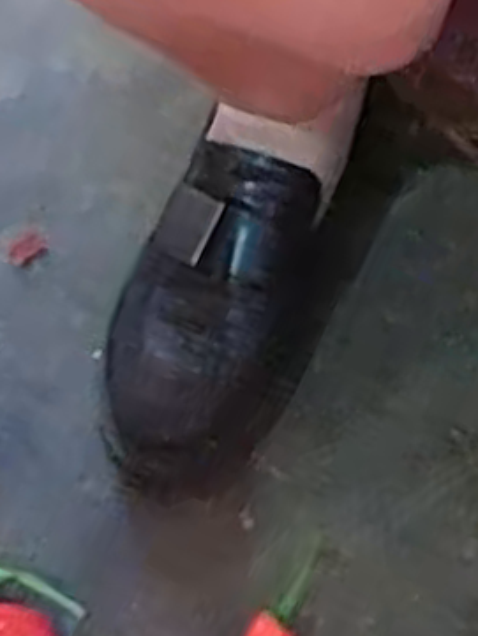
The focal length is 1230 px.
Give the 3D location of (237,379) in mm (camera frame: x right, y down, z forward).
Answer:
(0, 28, 559)

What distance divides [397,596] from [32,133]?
33.4 centimetres

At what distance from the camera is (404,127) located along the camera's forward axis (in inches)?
22.23

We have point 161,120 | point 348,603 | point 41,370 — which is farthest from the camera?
point 161,120

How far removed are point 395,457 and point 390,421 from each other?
0.018 meters

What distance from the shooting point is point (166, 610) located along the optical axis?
536mm

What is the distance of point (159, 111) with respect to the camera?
70.3 centimetres

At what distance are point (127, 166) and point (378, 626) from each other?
0.984 feet

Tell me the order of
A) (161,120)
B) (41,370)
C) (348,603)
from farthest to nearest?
(161,120)
(41,370)
(348,603)

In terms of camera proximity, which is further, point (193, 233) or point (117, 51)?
point (117, 51)

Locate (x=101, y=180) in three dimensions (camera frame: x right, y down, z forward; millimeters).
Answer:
(-74, -75, 681)

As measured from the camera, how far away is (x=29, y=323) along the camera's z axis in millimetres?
625

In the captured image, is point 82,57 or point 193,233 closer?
point 193,233

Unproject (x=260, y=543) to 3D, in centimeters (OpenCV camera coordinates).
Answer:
(1.0, 9.9, 54.3)

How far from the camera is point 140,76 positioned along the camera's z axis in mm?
715

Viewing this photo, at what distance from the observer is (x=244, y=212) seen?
542mm

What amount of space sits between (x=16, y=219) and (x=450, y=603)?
0.308 meters

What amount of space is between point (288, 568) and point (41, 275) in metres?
0.205

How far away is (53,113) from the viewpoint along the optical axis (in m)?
0.700

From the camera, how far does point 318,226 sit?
1.833ft

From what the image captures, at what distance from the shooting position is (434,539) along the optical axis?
526mm

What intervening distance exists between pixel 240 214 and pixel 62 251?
5.76 inches

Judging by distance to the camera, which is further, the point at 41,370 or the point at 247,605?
the point at 41,370
